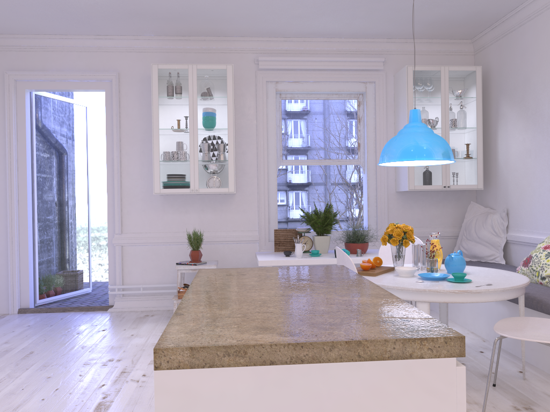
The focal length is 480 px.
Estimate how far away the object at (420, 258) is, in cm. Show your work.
Edges: (419, 244), (419, 269)
Physical span ≈ 18.8 cm
Span in pixels = 269 − 244 = 25 px
Depth = focal length × physical span ÷ span in pixels = 480 × 18.8 ÷ 25 = 361.0 cm
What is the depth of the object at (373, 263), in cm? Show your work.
Edges: (361, 265), (382, 261)
Physical span ≈ 15.3 cm
Span in pixels = √((382 − 361)² + (265 − 261)²) = 21 px
Depth = focal length × physical span ÷ span in pixels = 480 × 15.3 ÷ 21 = 349.7 cm
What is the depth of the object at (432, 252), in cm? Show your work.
Edges: (432, 232), (435, 271)
Physical span ≈ 26.5 cm
Span in pixels = √((435 − 432)² + (271 − 232)²) = 39 px
Depth = focal length × physical span ÷ span in pixels = 480 × 26.5 ÷ 39 = 326.2 cm
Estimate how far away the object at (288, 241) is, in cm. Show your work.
Edges: (274, 235), (302, 235)
Physical span ≈ 29.5 cm
Span in pixels = 302 − 274 = 28 px
Depth = focal length × physical span ÷ span in pixels = 480 × 29.5 ÷ 28 = 505.7 cm
